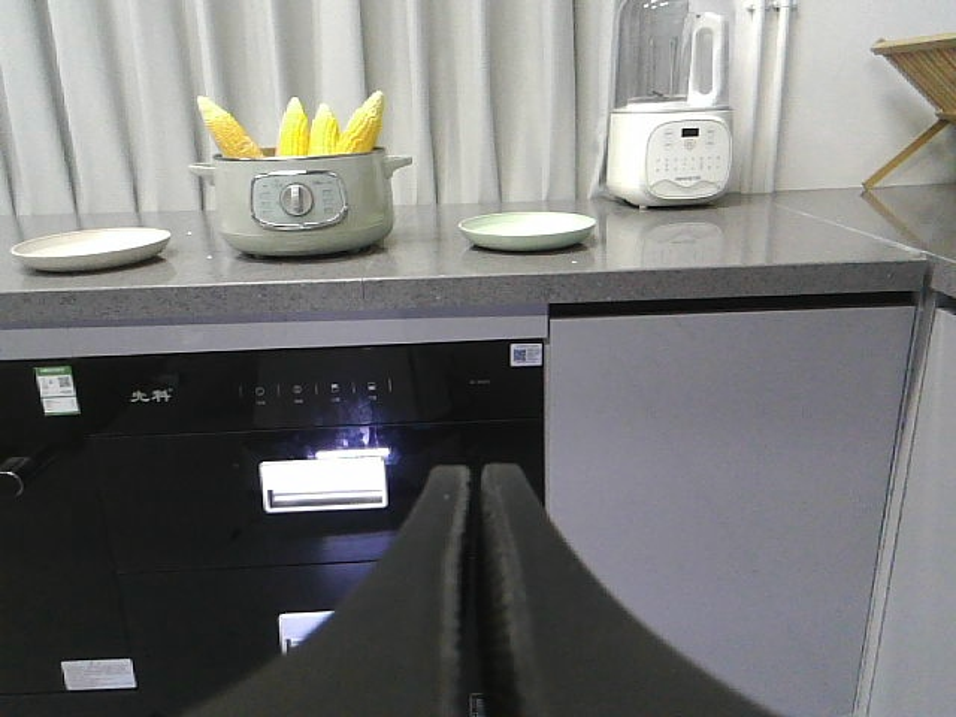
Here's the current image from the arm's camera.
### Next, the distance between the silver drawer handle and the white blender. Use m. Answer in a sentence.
The white blender lies at a distance from the silver drawer handle of about 0.83m.

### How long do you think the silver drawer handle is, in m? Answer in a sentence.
From one end to the other, the silver drawer handle is roughly 0.16m.

